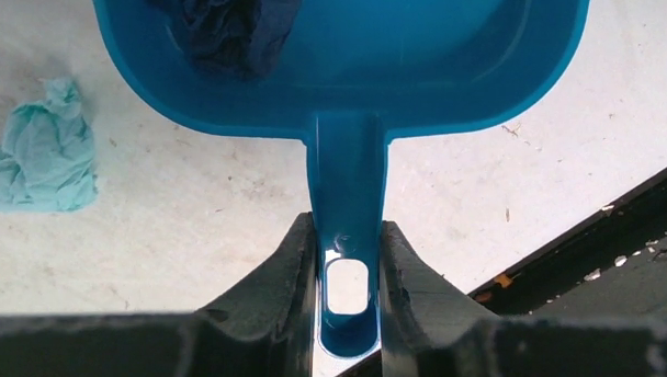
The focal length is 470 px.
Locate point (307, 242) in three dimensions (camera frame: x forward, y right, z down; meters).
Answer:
(0.118, -0.006, 0.013)

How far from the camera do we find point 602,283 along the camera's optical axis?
0.209 meters

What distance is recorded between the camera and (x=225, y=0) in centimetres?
11.8

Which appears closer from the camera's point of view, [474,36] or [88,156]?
[474,36]

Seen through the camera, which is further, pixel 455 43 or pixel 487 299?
pixel 487 299

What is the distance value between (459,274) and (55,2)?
0.604 feet

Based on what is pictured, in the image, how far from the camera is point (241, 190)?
18.9cm

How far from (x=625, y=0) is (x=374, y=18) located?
79mm

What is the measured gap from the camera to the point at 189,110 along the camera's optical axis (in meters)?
0.120

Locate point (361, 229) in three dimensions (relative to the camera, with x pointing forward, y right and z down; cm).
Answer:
(13.2, 0.8, 1.1)

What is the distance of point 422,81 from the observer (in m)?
0.137

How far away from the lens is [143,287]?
0.224m

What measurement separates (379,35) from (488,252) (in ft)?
0.372

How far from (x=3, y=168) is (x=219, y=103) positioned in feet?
0.270

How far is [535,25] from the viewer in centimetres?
12.3

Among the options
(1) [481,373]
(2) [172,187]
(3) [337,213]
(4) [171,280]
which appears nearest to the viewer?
(1) [481,373]

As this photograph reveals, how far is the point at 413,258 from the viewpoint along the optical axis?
107 millimetres

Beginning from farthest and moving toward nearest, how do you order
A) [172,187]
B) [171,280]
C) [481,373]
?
[171,280]
[172,187]
[481,373]

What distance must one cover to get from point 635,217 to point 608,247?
1.8 cm

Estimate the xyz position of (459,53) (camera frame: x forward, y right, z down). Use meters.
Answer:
(0.135, 0.037, -0.040)

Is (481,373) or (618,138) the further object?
(618,138)

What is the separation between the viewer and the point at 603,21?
14.3cm

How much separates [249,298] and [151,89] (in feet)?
0.202
